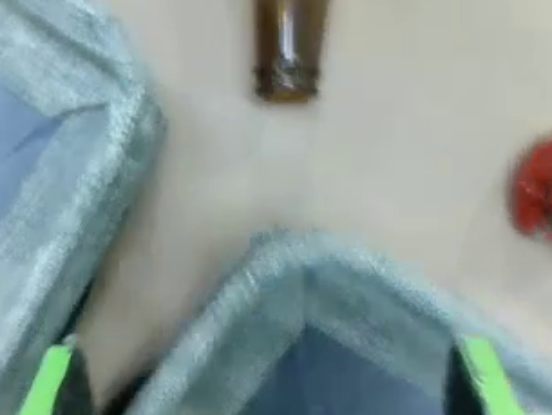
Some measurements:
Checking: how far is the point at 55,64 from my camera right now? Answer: 232 millimeters
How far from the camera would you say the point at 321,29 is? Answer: 252 millimeters
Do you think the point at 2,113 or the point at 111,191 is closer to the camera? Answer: the point at 111,191
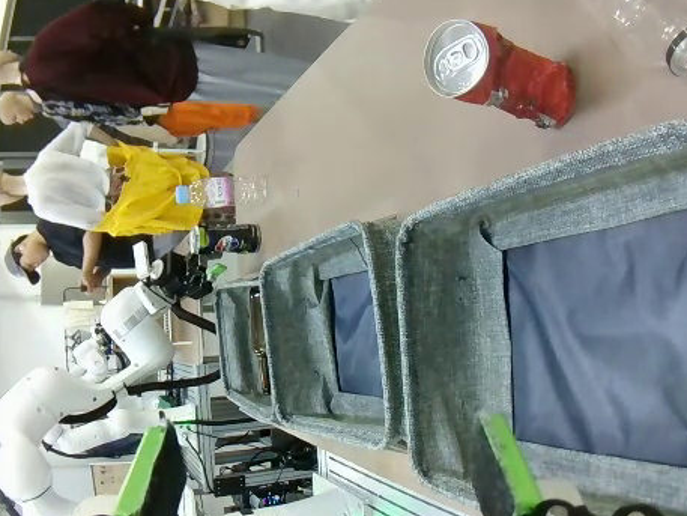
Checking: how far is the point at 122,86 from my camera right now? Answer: 1939 millimeters
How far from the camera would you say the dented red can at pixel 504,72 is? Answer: 332 millimeters
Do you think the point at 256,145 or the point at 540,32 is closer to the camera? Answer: the point at 540,32
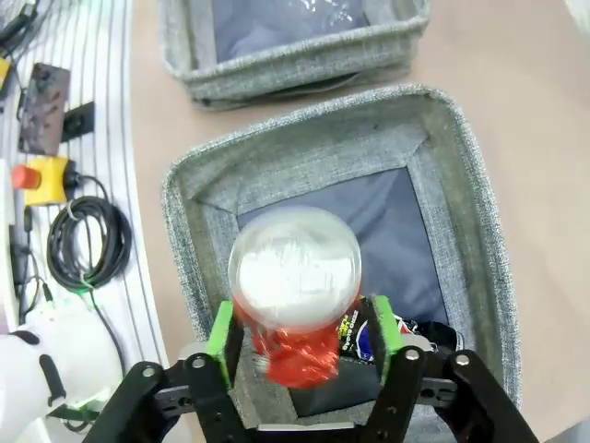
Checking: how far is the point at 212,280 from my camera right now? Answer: 276 millimeters
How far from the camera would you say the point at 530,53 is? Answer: 285 millimeters
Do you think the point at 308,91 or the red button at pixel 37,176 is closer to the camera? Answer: the point at 308,91
